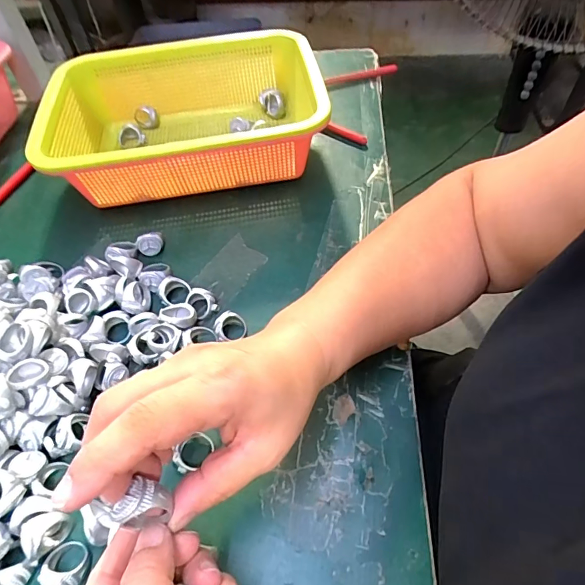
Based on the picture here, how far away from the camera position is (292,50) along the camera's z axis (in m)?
0.43

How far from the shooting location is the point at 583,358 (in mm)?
169

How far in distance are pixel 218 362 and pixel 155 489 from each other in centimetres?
6.4

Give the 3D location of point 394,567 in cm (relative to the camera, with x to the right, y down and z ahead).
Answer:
(5.7, 15.3, 23.6)

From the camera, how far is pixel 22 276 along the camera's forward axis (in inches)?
13.46

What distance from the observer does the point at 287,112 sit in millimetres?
478

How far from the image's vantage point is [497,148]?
80.6 cm

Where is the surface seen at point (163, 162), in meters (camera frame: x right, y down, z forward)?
(-0.113, -0.114, 0.372)

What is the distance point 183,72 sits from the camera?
47.2 centimetres

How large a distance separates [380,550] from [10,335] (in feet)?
0.90

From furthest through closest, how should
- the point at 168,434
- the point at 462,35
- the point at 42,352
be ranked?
the point at 462,35, the point at 42,352, the point at 168,434

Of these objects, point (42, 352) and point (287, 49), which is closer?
point (42, 352)

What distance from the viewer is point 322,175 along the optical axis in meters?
0.44

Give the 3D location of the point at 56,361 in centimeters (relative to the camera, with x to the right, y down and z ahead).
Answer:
(-16.7, 4.9, 30.1)

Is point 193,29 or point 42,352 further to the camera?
point 193,29

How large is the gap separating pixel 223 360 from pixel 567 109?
5.643 ft

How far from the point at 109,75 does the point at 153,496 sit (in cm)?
45.0

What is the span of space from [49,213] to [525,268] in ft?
1.41

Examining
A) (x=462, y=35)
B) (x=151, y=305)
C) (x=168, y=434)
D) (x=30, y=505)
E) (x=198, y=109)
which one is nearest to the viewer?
(x=168, y=434)

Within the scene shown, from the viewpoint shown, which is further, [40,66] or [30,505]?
[40,66]

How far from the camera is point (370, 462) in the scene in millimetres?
268

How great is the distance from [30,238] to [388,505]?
39.3cm

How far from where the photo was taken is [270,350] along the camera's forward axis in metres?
0.22
